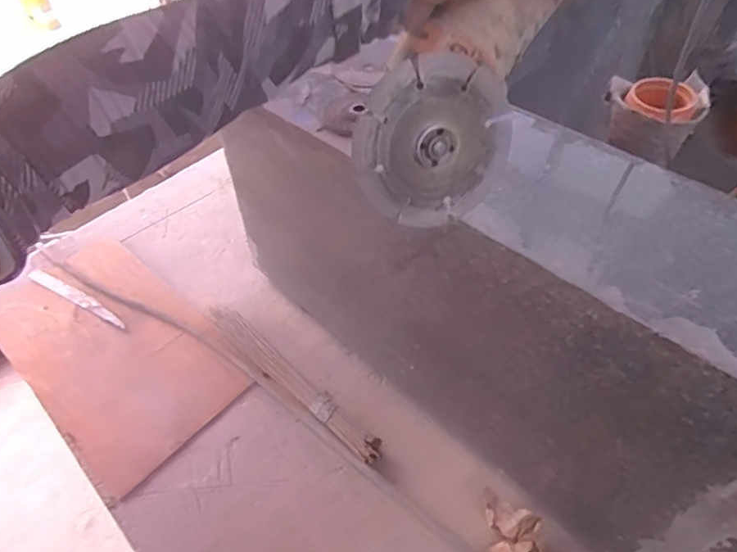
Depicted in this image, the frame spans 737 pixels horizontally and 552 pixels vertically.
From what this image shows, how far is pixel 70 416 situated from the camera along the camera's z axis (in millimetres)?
854

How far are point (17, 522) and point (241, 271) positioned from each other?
3.901 feet

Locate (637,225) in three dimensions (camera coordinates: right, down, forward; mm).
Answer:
(250, -47, 498)

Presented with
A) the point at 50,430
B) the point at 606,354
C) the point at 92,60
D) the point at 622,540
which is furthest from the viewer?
the point at 50,430

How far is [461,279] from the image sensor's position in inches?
21.96

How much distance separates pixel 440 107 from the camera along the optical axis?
0.317 meters

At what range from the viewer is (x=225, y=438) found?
0.824 metres

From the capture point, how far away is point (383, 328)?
787mm

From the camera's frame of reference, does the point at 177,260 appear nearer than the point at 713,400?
No

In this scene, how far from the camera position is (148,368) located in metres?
0.905

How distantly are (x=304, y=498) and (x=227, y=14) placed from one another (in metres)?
0.679

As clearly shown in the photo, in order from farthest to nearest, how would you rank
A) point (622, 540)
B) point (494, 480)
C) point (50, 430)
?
point (50, 430) > point (494, 480) > point (622, 540)

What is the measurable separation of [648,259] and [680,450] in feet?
0.567

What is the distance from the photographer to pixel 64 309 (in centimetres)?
98.7

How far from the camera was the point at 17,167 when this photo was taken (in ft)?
0.815

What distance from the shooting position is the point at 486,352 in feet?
1.978

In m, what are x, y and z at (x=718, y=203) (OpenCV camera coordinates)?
(0.342, -0.071, 0.529)

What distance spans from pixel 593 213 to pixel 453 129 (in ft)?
0.814

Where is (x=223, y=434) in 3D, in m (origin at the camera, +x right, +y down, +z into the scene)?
(-0.237, 0.257, 0.828)

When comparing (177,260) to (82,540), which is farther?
(82,540)

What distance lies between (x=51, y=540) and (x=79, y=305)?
3.126 ft

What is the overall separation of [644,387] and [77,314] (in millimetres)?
958
